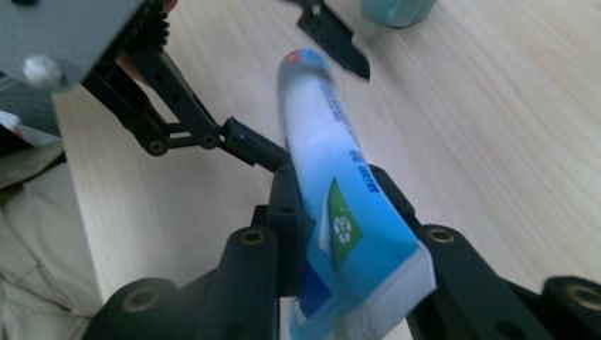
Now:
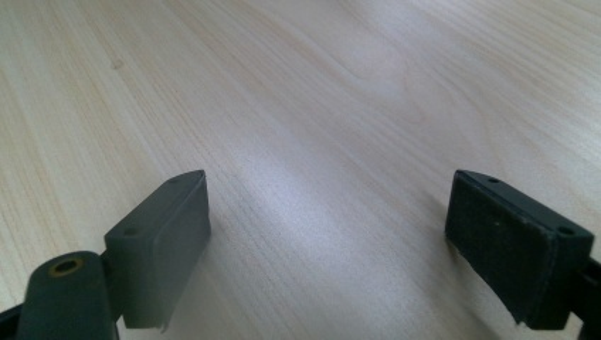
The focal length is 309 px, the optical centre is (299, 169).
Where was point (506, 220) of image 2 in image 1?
on the gripper
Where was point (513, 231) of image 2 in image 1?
on the gripper
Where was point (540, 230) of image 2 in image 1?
on the gripper
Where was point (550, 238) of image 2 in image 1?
on the gripper
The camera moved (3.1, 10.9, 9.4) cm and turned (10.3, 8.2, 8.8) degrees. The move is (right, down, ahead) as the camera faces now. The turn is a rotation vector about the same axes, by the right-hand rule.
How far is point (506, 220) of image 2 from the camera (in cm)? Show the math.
In image 1: it moves with the camera, so can't triangulate
Estimated depth ≈ 6.4 cm
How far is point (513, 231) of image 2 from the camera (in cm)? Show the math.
In image 1: it moves with the camera, so can't triangulate
Estimated depth ≈ 6.2 cm
